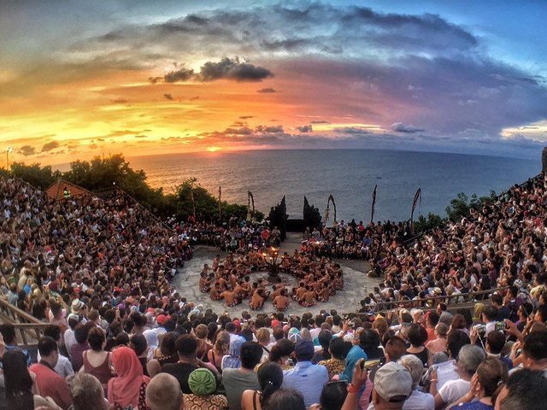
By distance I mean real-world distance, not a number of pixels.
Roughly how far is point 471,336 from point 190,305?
787 centimetres

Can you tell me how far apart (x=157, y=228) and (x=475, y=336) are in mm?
19924

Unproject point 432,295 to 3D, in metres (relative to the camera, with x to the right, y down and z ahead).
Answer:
(4.07, 2.34, 11.61)

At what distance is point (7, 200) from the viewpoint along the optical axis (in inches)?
716

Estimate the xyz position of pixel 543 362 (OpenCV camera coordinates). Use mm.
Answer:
(2321, 1358, 3906)

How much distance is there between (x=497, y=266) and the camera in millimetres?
12710

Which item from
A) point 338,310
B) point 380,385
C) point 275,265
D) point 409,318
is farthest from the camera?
point 275,265

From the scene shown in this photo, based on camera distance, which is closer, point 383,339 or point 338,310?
point 383,339

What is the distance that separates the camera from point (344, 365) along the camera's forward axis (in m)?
4.77

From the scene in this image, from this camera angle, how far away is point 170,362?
4.68 meters

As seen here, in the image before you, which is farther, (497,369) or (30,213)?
(30,213)

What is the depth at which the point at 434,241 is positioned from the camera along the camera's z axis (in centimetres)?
1944

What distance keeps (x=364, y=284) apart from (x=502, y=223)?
5615 millimetres

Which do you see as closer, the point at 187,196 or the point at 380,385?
the point at 380,385

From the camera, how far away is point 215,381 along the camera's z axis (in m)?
4.00

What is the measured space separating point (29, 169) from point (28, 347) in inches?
1723

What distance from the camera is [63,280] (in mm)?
12244

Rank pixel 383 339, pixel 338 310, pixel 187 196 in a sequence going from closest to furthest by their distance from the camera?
1. pixel 383 339
2. pixel 338 310
3. pixel 187 196

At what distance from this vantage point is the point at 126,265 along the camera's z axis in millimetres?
17051

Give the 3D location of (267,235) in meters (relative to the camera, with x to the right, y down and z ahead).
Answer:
(-0.30, 1.62, 23.92)

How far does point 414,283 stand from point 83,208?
1614 centimetres

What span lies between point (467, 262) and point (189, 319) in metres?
9.33

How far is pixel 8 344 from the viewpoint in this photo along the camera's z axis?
15.7ft
